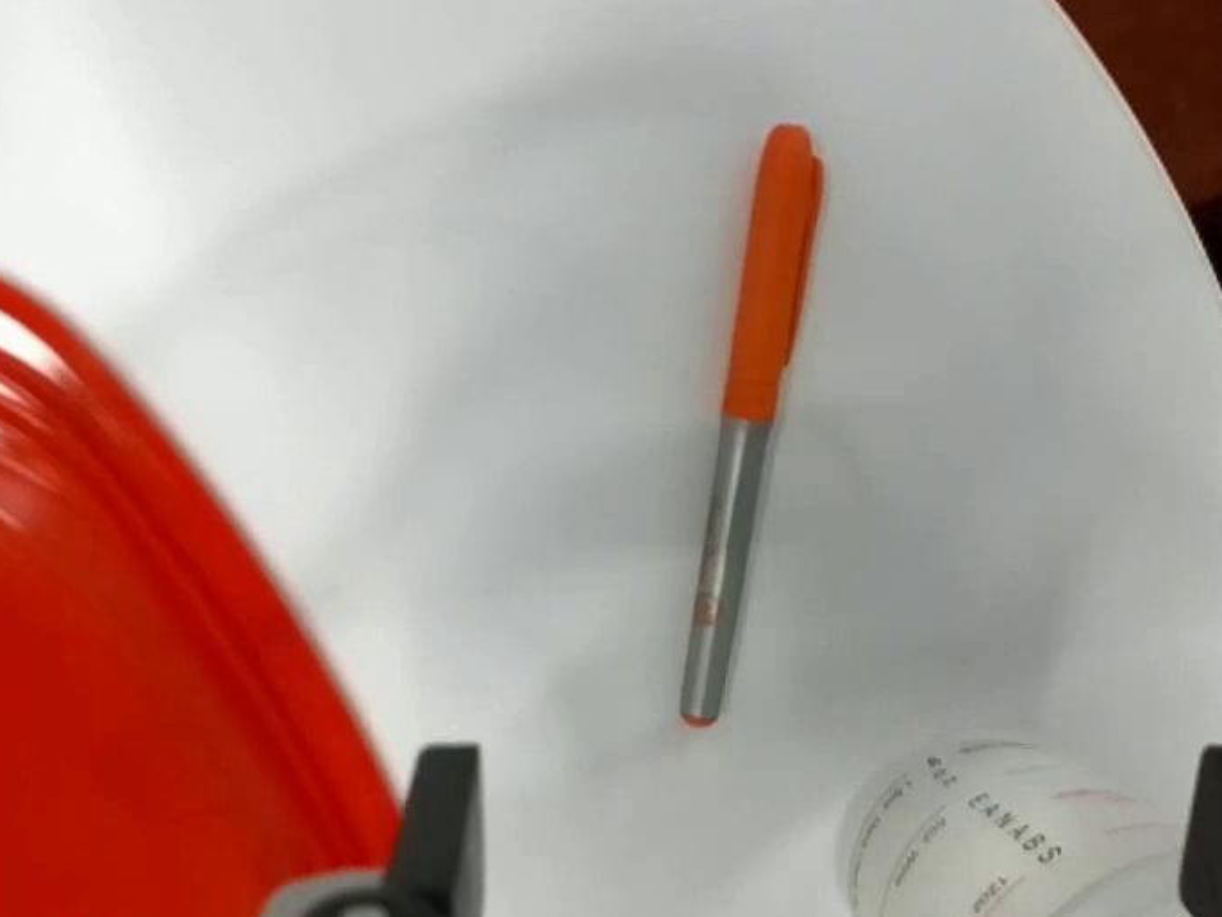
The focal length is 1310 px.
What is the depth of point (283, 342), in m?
0.284
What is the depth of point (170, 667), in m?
0.289
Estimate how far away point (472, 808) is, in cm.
14.0
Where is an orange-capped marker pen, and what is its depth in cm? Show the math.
Position in the image: (785, 206)
Opposite edges: (695, 725), (798, 128)
Size in pixels = sqrt((798 - 695)^2 + (725 - 128)^2) = 606 px
Physical size ≈ 14.0 cm
Depth = focal length * physical size / size in pixels = 1310 * 14.0 / 606 = 30.3 cm
